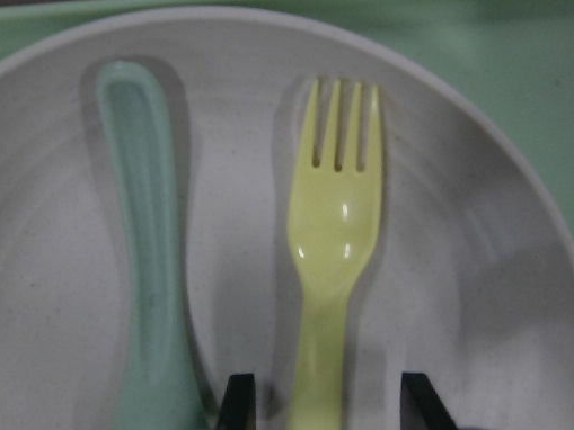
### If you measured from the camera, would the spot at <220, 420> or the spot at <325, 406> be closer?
spot at <220, 420>

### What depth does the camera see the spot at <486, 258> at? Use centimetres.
14.7

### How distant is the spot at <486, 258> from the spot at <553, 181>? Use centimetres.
3.2

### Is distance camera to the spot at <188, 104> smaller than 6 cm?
No.

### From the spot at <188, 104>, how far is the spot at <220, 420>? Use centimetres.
8.4

